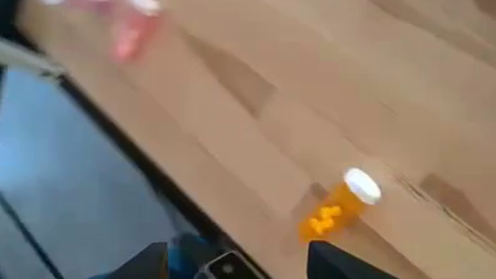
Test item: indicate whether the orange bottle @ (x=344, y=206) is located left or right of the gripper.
Relative to the end effector, the orange bottle @ (x=344, y=206) falls on the right.
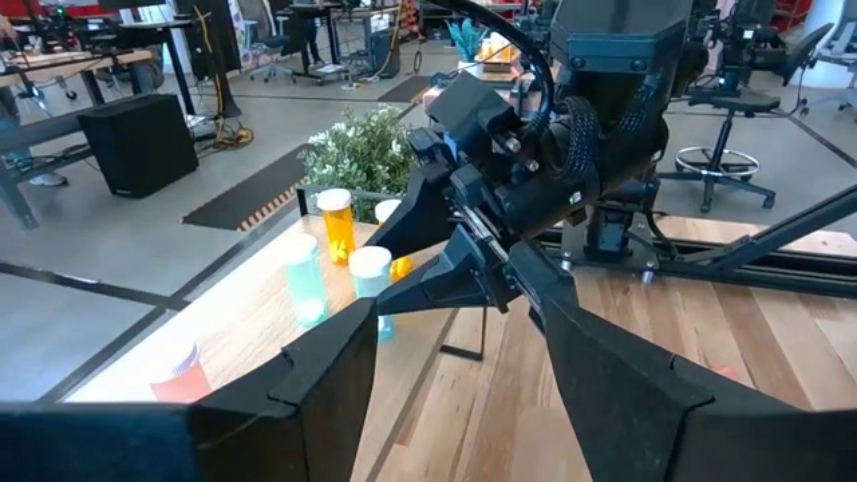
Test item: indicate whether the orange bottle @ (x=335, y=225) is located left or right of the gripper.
Relative to the end effector, the orange bottle @ (x=335, y=225) falls on the left.
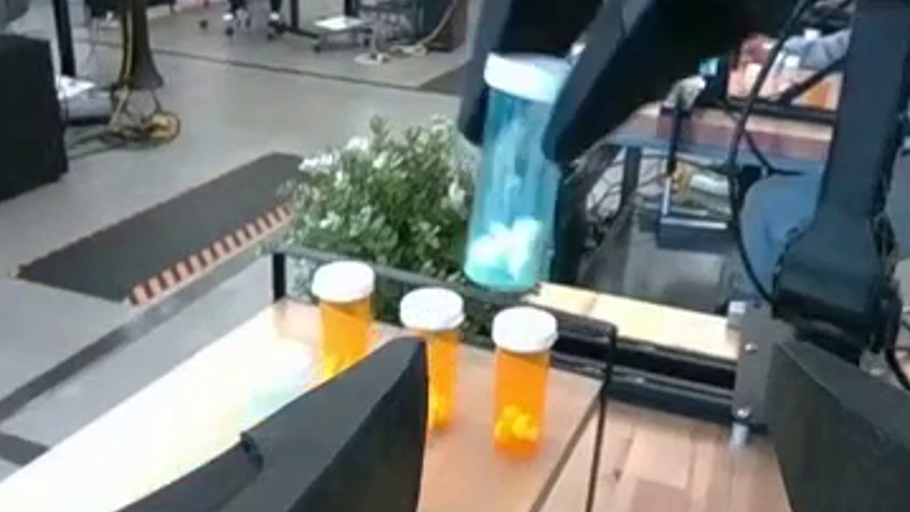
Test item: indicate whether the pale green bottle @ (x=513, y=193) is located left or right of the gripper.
Relative to the end effector, the pale green bottle @ (x=513, y=193) falls on the left.
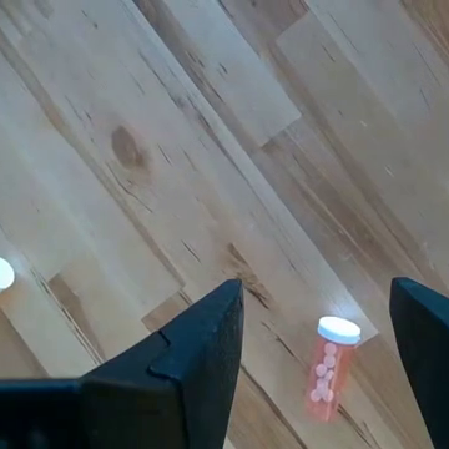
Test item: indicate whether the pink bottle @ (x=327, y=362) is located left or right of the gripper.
Relative to the end effector, the pink bottle @ (x=327, y=362) falls on the right.
